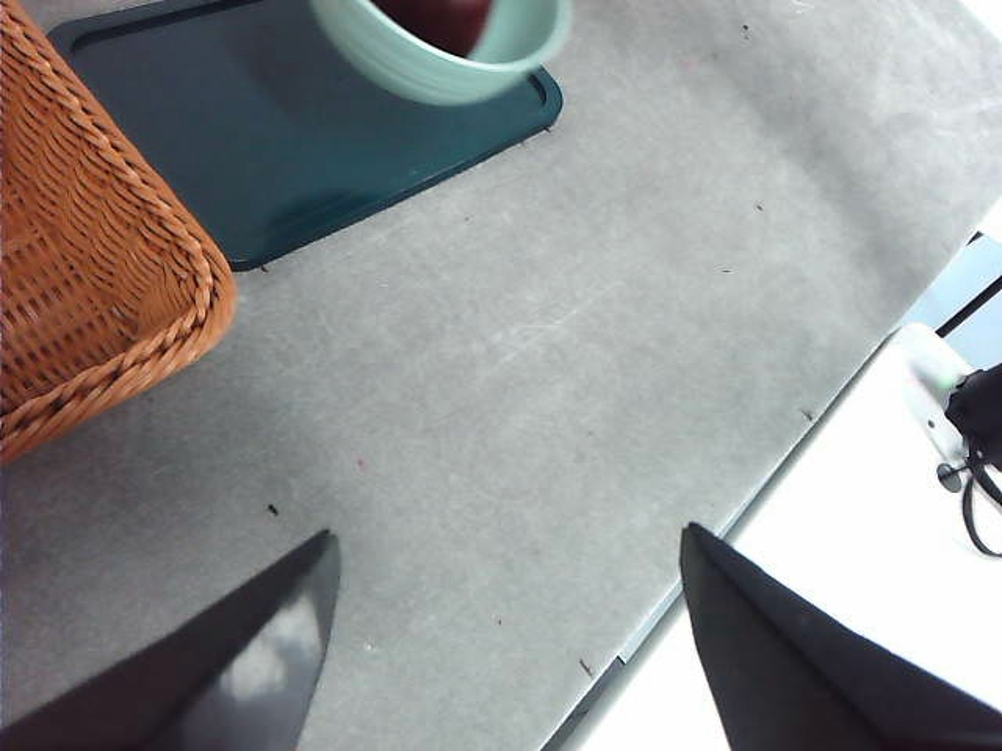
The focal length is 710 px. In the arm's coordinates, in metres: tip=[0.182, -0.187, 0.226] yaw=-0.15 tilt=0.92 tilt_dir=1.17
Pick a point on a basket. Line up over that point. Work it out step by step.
Basket: at (119, 290)
Going straight down, the gripper lands at: (362, 690)
Error right in the image ≈ -0.123 m
Error up in the image ≈ 0.149 m
Image right, in the arm's axes = (cos(yaw), sin(yaw)) = (cos(-0.15), sin(-0.15)) = (0.989, -0.149)
Image up, in the arm's axes = (-sin(yaw), cos(yaw)) = (0.149, 0.989)
Move = error right × image right + error up × image up = -0.123 × (0.989, -0.149) + 0.149 × (0.149, 0.989) = (-0.099, 0.166) m
Goal = tip + move = (0.182, -0.187) + (-0.099, 0.166) = (0.083, -0.021) m
Length of the move = √((-0.099)² + 0.166²) = 0.193 m
Lined up to begin with (within 0.02 m)? 0.193 ≥ 0.02, so no
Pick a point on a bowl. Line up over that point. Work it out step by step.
Bowl: at (523, 35)
Going straight down, the gripper lands at: (362, 690)
Error right in the image ≈ 0.040 m
Error up in the image ≈ 0.307 m
Image right, in the arm's axes = (cos(yaw), sin(yaw)) = (cos(-0.15), sin(-0.15)) = (0.989, -0.149)
Image up, in the arm's axes = (-sin(yaw), cos(yaw)) = (0.149, 0.989)
Move = error right × image right + error up × image up = 0.040 × (0.989, -0.149) + 0.307 × (0.149, 0.989) = (0.085, 0.298) m
Goal = tip + move = (0.182, -0.187) + (0.085, 0.298) = (0.267, 0.111) m
Length of the move = √(0.085² + 0.298²) = 0.310 m
Lined up to begin with (within 0.02 m)? 0.310 ≥ 0.02, so no
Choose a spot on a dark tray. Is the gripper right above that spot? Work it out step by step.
Dark tray: at (279, 147)
Going straight down, the gripper lands at: (362, 690)
Error right in the image ≈ -0.075 m
Error up in the image ≈ 0.263 m
Image right, in the arm's axes = (cos(yaw), sin(yaw)) = (cos(-0.15), sin(-0.15)) = (0.989, -0.149)
Image up, in the arm's axes = (-sin(yaw), cos(yaw)) = (0.149, 0.989)
Move = error right × image right + error up × image up = -0.075 × (0.989, -0.149) + 0.263 × (0.149, 0.989) = (-0.035, 0.271) m
Goal = tip + move = (0.182, -0.187) + (-0.035, 0.271) = (0.147, 0.084) m
Length of the move = √((-0.035)² + 0.271²) = 0.273 m
Lined up (within 0.02 m)? 0.273 ≥ 0.02, so no
